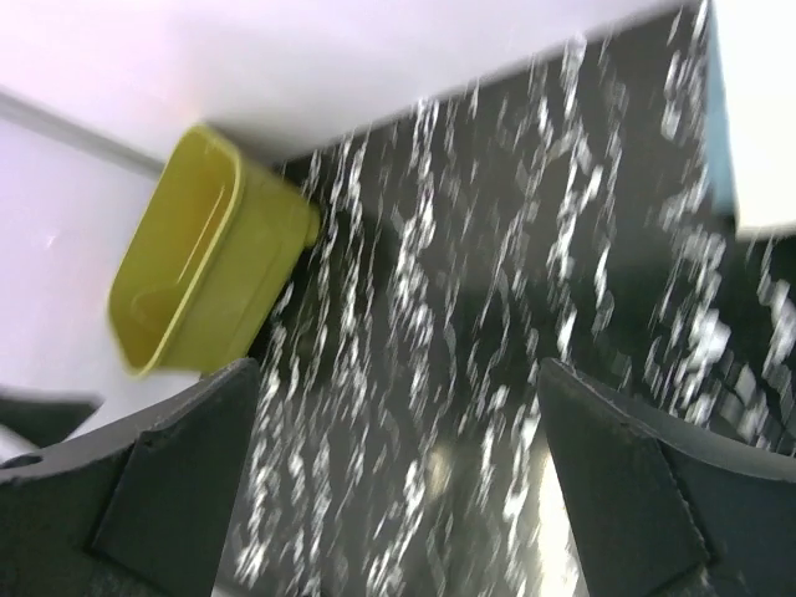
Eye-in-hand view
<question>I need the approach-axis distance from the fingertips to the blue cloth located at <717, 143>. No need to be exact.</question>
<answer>0.27 meters</answer>
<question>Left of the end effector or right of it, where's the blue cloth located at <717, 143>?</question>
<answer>right</answer>
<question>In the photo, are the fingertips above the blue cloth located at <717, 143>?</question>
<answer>no</answer>
